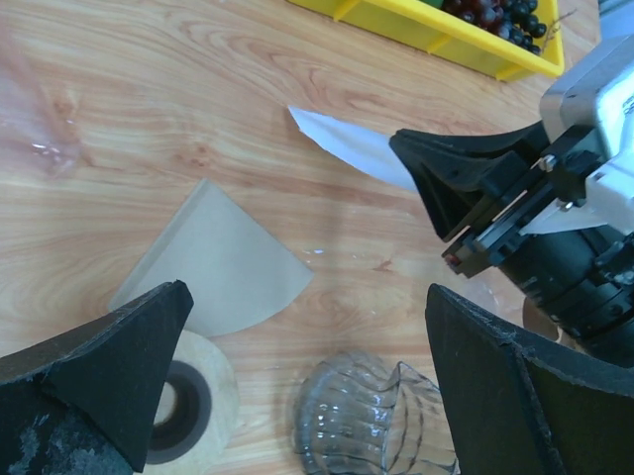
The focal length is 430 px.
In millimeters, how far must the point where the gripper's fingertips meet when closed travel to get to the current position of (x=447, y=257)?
149

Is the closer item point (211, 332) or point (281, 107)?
point (211, 332)

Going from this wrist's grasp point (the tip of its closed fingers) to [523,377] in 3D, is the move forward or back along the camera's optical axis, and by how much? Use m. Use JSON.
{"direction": "back", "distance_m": 0.064}

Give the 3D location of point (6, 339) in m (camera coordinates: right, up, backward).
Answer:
(-0.177, -0.058, -0.237)

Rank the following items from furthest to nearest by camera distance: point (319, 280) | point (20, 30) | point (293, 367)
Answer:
point (319, 280), point (293, 367), point (20, 30)

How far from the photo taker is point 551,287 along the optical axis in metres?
0.212

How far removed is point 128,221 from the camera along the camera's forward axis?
0.282 meters

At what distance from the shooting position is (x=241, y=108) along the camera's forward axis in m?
0.340

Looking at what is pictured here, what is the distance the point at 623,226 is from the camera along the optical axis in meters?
0.133

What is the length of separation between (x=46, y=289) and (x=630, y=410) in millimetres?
282

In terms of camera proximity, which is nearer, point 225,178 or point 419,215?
point 225,178

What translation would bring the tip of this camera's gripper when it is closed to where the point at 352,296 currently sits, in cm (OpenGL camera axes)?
(3.6, -3.3, -22.9)

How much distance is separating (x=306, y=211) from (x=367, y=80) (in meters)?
0.155

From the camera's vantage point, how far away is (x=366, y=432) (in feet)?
0.984

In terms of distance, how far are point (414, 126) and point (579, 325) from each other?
0.290m

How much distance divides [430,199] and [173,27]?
0.227 meters

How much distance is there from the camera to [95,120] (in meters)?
0.278

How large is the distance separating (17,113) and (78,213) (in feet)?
0.226

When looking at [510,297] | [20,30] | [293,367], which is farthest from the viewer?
[510,297]

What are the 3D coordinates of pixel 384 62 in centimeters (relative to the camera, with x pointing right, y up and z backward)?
(6.9, 17.8, -43.9)

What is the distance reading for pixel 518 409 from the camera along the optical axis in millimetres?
86

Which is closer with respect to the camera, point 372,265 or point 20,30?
point 20,30

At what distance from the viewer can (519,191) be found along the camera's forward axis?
0.627ft

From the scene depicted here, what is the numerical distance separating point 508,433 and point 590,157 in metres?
0.097

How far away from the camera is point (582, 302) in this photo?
20.5cm

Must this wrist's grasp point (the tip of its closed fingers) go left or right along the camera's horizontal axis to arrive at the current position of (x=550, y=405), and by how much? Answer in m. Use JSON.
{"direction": "right", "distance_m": 0.047}

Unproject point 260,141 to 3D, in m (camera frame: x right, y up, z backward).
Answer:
(-0.046, 0.078, -0.346)
